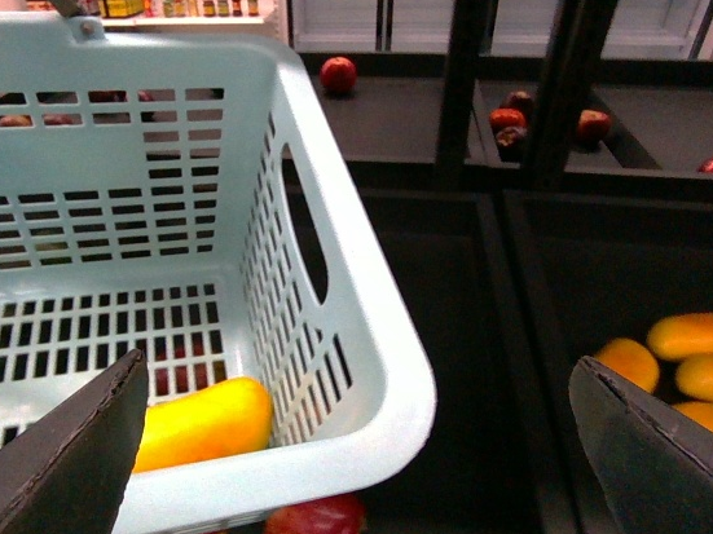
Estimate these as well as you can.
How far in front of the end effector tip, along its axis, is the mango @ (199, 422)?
13.8 centimeters
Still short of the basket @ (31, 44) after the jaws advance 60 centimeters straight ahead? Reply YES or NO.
NO
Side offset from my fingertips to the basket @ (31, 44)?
left 17.2 centimeters
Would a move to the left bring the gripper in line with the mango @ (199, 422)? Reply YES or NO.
YES
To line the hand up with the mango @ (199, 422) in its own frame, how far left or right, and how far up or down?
left 7.7 centimeters; down 16.7 centimeters
